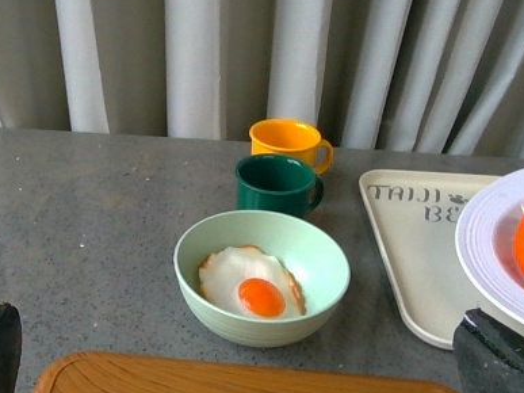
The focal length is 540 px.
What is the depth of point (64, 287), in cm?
46.1
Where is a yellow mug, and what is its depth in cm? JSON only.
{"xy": [291, 137], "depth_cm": 61.2}
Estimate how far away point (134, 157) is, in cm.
66.7
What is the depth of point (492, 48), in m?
0.623
